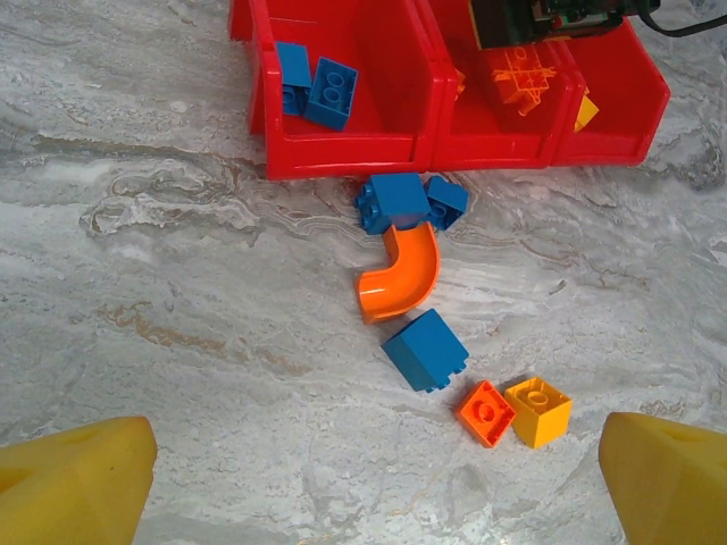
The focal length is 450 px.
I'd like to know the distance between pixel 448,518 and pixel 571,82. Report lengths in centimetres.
32.6
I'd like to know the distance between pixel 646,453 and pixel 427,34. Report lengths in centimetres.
30.4
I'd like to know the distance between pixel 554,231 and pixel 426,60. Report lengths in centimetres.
19.1
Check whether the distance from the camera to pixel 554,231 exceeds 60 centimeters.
Nope
